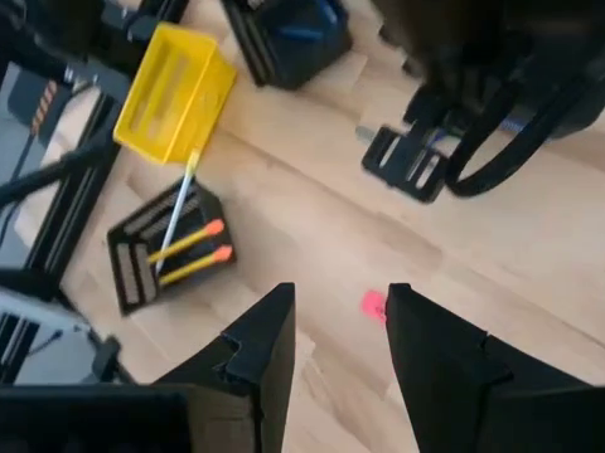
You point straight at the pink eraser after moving 2.0 inches right and 5.5 inches down.
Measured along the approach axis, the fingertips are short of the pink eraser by 9.1 inches.
